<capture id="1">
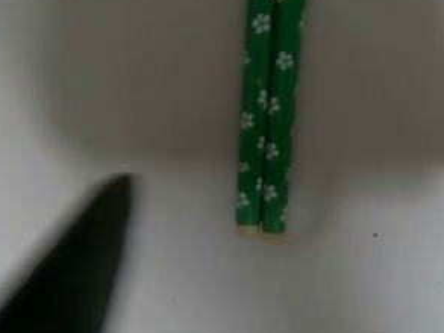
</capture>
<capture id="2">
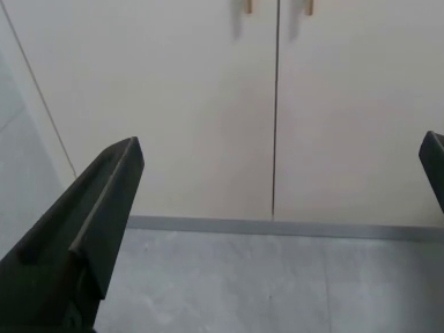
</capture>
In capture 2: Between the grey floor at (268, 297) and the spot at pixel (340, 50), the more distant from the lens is the grey floor at (268, 297).
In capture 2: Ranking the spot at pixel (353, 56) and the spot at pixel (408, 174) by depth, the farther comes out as the spot at pixel (408, 174).
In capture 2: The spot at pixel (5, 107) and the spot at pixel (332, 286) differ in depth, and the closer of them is the spot at pixel (5, 107).
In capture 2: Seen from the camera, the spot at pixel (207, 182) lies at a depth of 0.76 m.
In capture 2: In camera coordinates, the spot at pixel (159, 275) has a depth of 0.86 m.
